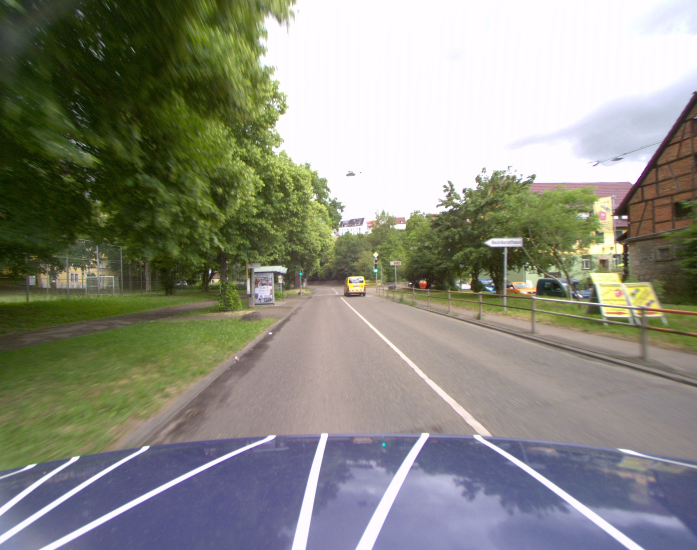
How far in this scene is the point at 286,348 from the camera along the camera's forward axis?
747 cm

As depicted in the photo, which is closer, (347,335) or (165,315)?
(347,335)

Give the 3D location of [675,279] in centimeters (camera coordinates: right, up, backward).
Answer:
(1927, -31, -1935)

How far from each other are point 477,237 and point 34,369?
63.7 ft

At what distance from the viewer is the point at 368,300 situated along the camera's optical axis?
2243 cm

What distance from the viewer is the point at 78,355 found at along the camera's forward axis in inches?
240

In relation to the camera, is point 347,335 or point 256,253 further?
point 256,253

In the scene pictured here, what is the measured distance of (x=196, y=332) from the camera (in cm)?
916

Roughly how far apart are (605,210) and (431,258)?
47.4 feet

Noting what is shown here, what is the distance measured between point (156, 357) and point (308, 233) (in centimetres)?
2000

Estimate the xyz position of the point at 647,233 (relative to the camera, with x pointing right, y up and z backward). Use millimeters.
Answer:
(19041, 2635, -20926)

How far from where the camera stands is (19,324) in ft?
33.2

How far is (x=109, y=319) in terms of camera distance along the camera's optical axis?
13184mm

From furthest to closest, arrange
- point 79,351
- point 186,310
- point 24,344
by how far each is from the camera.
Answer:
point 186,310 → point 24,344 → point 79,351

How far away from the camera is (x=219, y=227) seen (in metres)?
6.10

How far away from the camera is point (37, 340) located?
27.4 feet

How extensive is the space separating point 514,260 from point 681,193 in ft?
38.5

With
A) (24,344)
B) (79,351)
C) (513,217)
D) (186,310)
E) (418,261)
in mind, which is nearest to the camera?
(79,351)

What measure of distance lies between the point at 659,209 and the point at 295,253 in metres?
24.7

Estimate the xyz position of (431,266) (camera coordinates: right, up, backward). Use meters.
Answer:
(7.51, 0.75, -28.24)

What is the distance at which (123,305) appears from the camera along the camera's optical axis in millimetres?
16502

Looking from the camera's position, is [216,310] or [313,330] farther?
[216,310]

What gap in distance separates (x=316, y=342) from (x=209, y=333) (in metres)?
3.59
